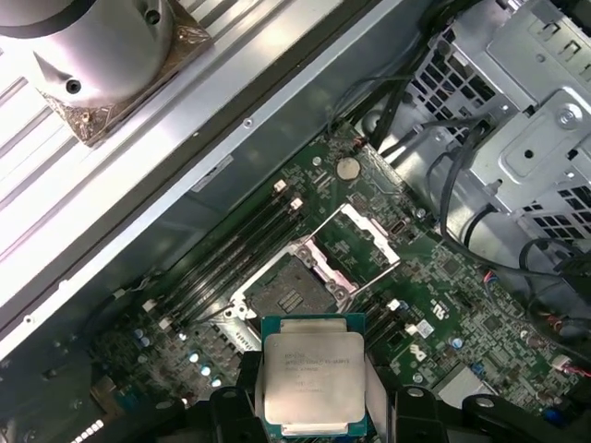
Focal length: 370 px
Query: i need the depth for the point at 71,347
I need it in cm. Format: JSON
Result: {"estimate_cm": 26.2}
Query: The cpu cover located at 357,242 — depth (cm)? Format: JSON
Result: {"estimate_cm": 31.7}
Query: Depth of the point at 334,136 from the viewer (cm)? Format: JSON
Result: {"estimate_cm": 32.2}
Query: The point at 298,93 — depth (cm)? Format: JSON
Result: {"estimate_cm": 17.9}
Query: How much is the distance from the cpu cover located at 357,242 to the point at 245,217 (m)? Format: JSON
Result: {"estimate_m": 0.100}
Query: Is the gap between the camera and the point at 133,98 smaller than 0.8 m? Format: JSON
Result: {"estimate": true}
